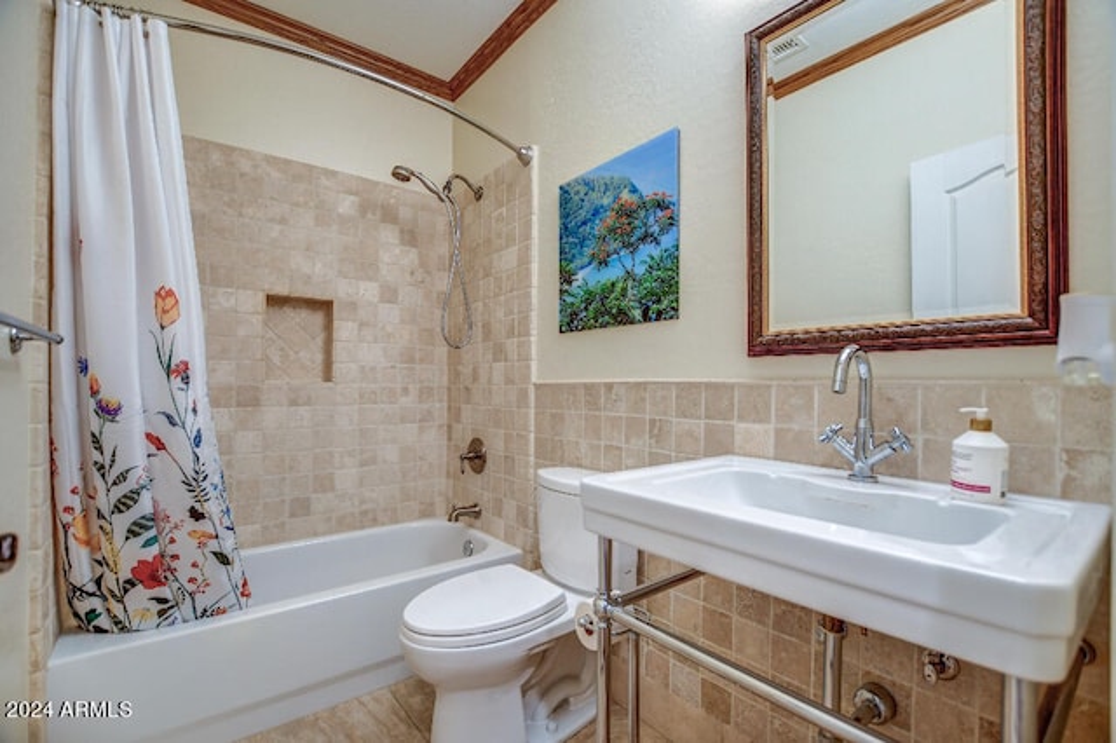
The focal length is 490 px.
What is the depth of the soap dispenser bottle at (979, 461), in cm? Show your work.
Endpoints: (982, 407), (978, 501)
True size ≈ 15.4 cm
Size in pixels = √((982 − 978)² + (501 − 407)²) = 94 px
Depth = focal length × true size ÷ size in pixels = 490 × 15.4 ÷ 94 = 80.3 cm
